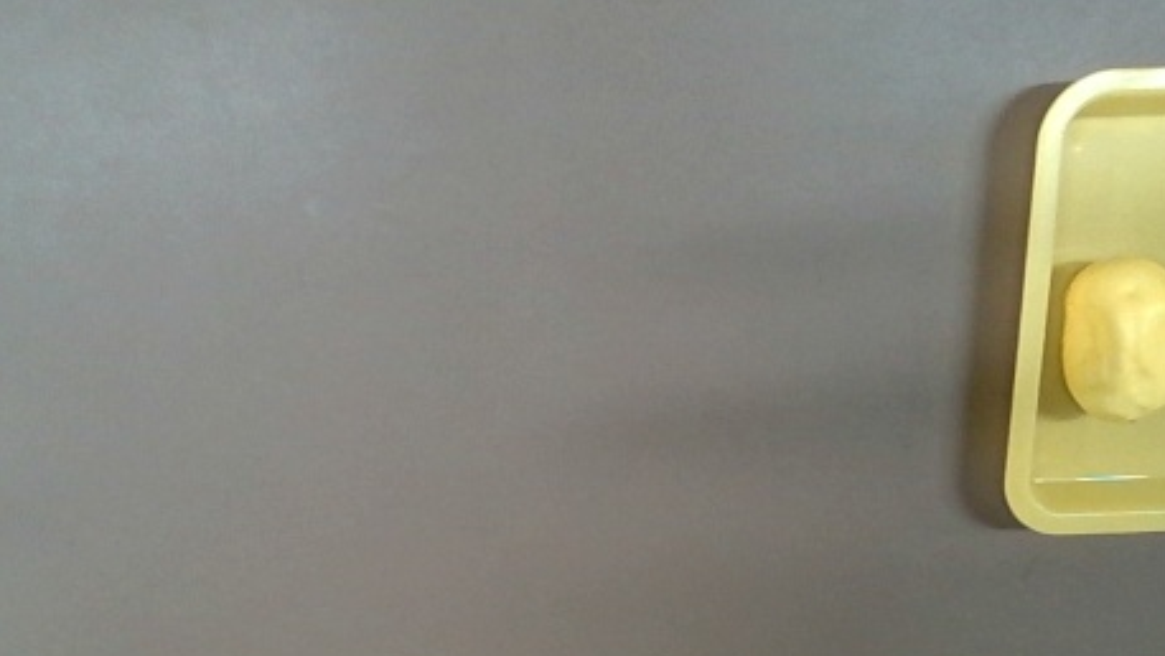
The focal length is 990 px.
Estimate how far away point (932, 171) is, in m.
0.548
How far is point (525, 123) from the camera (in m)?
0.542
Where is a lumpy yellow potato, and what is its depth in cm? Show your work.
Position in the image: (1128, 314)
Edges: (1128, 260), (1128, 418)
Size in the image = 418 - 260 = 158 px
True size ≈ 8.7 cm
Depth = focal length × true size / size in the image = 990 × 8.7 / 158 = 54.5 cm
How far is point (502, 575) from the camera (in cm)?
60.6
